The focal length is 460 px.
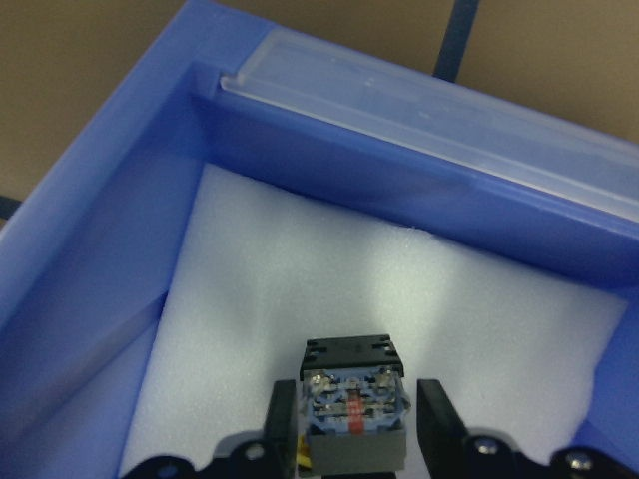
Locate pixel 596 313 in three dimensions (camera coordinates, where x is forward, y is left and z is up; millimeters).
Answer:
(183, -109, -29)

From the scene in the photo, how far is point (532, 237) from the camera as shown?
0.534 ft

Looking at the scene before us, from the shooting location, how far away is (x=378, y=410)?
15.4 centimetres

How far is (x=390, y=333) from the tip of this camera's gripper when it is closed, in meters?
0.04

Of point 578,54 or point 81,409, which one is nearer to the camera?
point 81,409

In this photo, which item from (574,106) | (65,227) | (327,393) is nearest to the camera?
(65,227)

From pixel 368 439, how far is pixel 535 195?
0.09 m

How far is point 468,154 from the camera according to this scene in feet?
0.45

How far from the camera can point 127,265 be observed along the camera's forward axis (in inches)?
5.14

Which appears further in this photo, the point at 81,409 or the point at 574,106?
the point at 574,106

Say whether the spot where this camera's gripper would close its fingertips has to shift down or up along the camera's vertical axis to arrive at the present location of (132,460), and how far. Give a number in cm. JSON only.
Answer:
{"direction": "down", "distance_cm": 3.3}

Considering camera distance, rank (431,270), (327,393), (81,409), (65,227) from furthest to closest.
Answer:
1. (431,270)
2. (327,393)
3. (81,409)
4. (65,227)

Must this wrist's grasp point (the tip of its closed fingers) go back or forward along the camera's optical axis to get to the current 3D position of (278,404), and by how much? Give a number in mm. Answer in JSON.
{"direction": "back", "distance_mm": 22}

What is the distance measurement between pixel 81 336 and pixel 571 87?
0.21 metres

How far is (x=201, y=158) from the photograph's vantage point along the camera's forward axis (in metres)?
0.17

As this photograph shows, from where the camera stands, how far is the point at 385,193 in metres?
0.16

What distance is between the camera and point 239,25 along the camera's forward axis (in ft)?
0.48

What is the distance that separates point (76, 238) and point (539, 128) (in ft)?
0.46

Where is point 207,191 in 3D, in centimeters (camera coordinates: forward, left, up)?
(17.3, 4.3, 1.8)

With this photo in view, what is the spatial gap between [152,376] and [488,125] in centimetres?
15.5

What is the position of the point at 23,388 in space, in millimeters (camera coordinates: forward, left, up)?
(98, 63, -32)

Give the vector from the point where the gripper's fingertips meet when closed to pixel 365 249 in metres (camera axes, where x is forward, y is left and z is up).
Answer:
(0.018, -0.005, 0.054)

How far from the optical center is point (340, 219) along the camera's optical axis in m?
0.18

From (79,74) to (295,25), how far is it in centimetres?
9.3

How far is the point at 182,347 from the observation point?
18.3 centimetres

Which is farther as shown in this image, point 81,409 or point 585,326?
point 585,326

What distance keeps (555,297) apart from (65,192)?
172 millimetres
